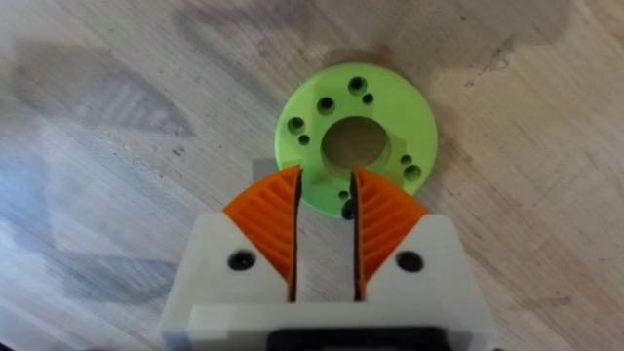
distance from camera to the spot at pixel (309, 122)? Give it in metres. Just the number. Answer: 0.204
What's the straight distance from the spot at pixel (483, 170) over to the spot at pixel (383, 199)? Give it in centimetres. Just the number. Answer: 10.1
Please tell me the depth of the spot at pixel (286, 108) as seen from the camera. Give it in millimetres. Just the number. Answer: 191
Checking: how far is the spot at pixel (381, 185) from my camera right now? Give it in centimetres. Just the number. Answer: 16.4
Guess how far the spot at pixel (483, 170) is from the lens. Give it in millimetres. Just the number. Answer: 222
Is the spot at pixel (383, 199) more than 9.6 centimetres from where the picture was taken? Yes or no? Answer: Yes
